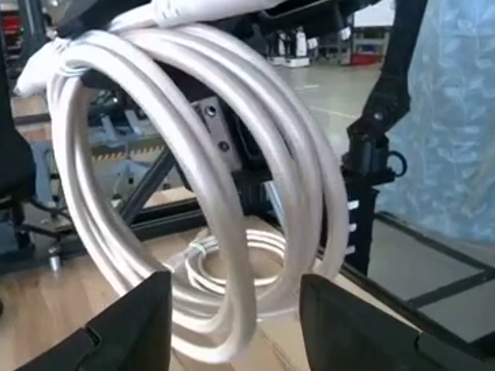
Centering the tool tip on the coil at x=210, y=195 calls for a sideways translation of 0.7 centimeters to the left.
Measured along the approach axis, the fingertips are short of the coil at x=210, y=195 by 2.4 centimeters.
The TCP, moving up or down in the tool frame to center on the coil at x=210, y=195, needs to go 2.0 centimeters up.
